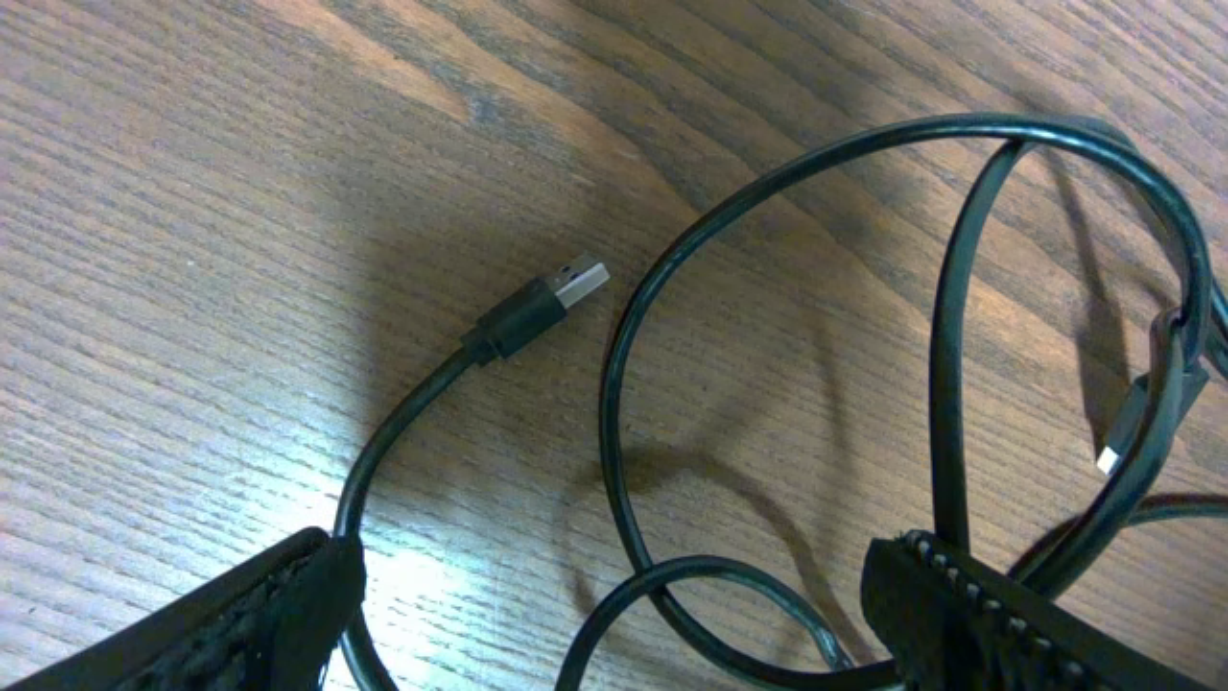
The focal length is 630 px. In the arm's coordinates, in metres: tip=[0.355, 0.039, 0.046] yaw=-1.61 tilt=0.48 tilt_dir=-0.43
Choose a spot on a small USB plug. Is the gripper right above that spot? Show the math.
Small USB plug: pixel (540, 304)
Spot straight below the gripper: (568, 481)
Error right in the picture ≈ -0.007 m
Error up in the picture ≈ 0.043 m
Picture right, in the arm's axes = (cos(yaw), sin(yaw)) = (cos(-1.61), sin(-1.61)) = (-0.039, -0.999)
Picture up, in the arm's axes = (-sin(yaw), cos(yaw)) = (0.999, -0.039)
Move = error right × picture right + error up × picture up = -0.007 × (-0.039, -0.999) + 0.043 × (0.999, -0.039) = (0.043, 0.005) m
New position = tip + move = (0.355, 0.039) + (0.043, 0.005) = (0.398, 0.044) m
Distance to move = √(0.043² + 0.005²) = 0.043 m
Lined up (within 0.02 m)? 0.043 ≥ 0.02, so no
